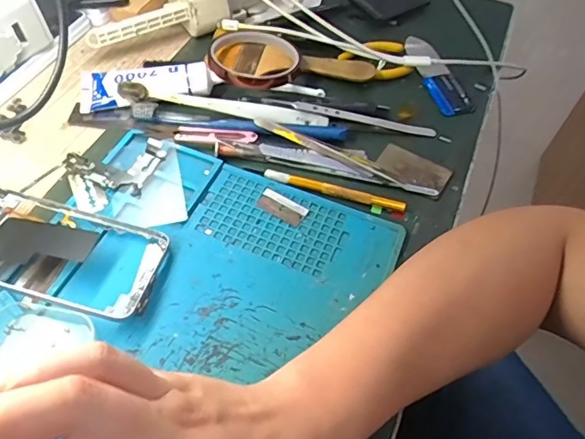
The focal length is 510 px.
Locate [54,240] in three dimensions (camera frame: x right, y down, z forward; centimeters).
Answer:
(-16.4, 1.4, 34.8)

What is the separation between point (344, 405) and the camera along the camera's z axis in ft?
0.831

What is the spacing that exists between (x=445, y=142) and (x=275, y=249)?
18.9 cm

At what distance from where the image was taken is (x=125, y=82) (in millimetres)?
442

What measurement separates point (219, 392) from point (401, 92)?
35.1 centimetres

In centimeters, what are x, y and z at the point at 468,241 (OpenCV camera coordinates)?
(11.6, 1.5, 33.3)

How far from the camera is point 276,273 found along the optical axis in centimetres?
36.8

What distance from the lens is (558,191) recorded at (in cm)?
110.1

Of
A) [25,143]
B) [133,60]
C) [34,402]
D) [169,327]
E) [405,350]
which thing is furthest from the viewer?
[133,60]

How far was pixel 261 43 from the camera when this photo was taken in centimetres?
50.8

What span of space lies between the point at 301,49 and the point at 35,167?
0.273 m

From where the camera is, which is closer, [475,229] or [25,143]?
[475,229]

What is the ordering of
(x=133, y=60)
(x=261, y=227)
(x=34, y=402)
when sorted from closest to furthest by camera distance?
(x=34, y=402) → (x=261, y=227) → (x=133, y=60)

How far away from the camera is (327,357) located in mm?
275

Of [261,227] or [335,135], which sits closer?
[261,227]

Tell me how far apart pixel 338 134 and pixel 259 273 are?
5.96 inches

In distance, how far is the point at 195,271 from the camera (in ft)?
1.199

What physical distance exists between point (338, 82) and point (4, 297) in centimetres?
33.6

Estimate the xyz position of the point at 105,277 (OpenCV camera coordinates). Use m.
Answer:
(-0.134, 0.041, 0.362)

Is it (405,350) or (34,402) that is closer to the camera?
(34,402)

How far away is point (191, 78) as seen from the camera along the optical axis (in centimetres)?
45.6

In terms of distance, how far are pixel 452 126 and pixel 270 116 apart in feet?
0.550

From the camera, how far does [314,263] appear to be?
1.227 ft
